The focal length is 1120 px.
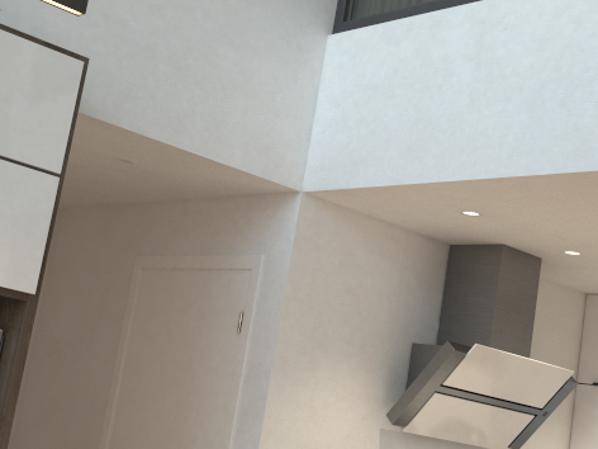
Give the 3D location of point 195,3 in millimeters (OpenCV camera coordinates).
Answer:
(-405, -868, 4373)

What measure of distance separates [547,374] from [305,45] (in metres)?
1.86

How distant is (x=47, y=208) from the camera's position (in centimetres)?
353

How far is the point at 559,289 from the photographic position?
591 cm

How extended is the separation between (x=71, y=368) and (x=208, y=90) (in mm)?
1995

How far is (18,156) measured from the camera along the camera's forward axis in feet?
11.4

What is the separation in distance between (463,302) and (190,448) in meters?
1.40

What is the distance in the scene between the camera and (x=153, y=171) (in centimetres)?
481

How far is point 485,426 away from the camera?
525 centimetres

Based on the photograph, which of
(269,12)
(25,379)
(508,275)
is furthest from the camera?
(25,379)

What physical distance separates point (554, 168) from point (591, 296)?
2415 mm

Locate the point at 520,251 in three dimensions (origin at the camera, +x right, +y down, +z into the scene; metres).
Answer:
(1.00, 0.12, 5.19)

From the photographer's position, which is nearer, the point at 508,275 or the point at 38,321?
the point at 508,275

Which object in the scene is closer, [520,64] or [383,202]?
[520,64]

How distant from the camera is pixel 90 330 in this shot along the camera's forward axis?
567cm

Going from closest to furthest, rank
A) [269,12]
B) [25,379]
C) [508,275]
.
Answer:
[269,12] → [508,275] → [25,379]

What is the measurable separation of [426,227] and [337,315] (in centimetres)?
58

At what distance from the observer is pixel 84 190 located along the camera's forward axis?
18.2ft

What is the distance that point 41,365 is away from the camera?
5949 mm

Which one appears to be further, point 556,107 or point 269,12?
point 269,12

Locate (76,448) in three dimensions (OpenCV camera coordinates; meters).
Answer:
(-1.09, 1.10, 5.50)

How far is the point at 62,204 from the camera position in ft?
19.9

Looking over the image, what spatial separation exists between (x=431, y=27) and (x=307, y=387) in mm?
1557
